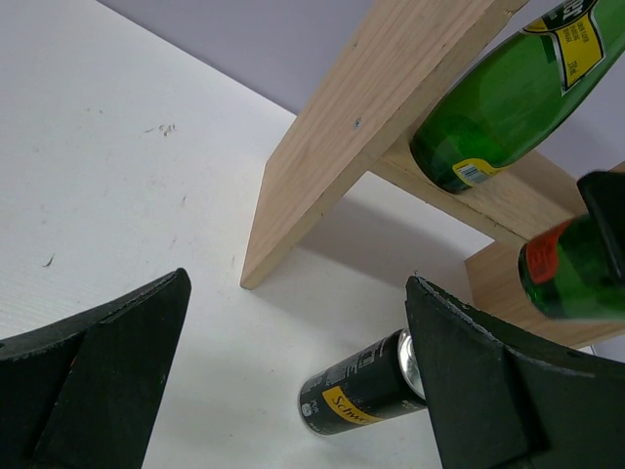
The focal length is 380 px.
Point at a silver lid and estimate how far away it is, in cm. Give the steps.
Position in the image: (408, 366)
Opposite edges: (401, 332), (415, 391)
Span in pixels = √((415 − 401)² + (391 − 332)²) = 61 px
Actual span ≈ 4.0 cm
Distance from the camera = focal length × actual span / span in pixels = 380 × 4.0 / 61 = 24.9 cm
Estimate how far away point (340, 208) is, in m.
0.549
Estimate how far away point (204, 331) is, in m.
0.349
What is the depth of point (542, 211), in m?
0.368
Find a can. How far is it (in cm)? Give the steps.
Position in the image: (374, 386)
Opposite edges: (350, 357), (369, 425)
Span in pixels = √((369 − 350)² + (425 − 357)²) = 71 px
Actual span ≈ 5.4 cm
Distance from the camera = focal length × actual span / span in pixels = 380 × 5.4 / 71 = 28.9 cm
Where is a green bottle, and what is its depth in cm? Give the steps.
Position in the image: (525, 87)
Opposite edges: (493, 51), (558, 125)
Span in pixels = √((558 − 493)² + (125 − 51)²) = 98 px
Actual span ≈ 6.1 cm
Distance from the camera = focal length × actual span / span in pixels = 380 × 6.1 / 98 = 23.7 cm
